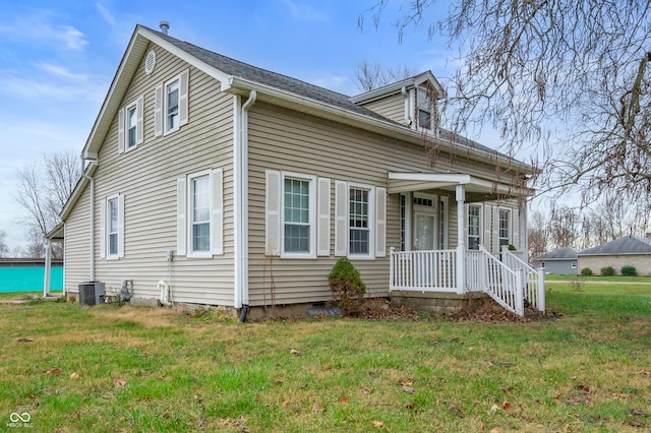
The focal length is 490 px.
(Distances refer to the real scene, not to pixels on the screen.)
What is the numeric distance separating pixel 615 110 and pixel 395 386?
405cm

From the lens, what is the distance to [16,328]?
842 centimetres

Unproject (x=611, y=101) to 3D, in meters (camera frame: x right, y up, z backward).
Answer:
(3.34, 1.35, -5.77)

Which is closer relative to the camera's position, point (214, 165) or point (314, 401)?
point (314, 401)

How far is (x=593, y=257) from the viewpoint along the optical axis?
4519 centimetres

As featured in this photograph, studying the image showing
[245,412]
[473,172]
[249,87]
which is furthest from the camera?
[473,172]

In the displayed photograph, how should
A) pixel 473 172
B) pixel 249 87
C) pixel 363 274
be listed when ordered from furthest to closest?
pixel 473 172, pixel 363 274, pixel 249 87

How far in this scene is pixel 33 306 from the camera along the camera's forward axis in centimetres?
1337

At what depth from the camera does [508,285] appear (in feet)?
33.2

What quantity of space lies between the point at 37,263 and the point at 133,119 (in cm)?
2117

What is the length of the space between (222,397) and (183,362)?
160cm

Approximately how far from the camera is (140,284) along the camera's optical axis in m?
12.1

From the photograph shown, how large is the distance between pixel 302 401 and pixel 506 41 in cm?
414

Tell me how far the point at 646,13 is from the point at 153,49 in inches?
414

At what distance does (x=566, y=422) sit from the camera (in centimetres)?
375

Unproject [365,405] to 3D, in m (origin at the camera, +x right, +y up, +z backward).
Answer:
(0.32, -1.52, -3.99)

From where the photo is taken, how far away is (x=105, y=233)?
1390 cm

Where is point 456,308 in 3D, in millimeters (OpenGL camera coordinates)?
(2658, -1872, -10055)

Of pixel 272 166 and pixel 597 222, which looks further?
pixel 272 166

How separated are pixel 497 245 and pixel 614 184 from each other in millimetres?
10119

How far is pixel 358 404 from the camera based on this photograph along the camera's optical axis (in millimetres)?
4016

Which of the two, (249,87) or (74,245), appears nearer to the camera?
(249,87)

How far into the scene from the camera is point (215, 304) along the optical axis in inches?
379
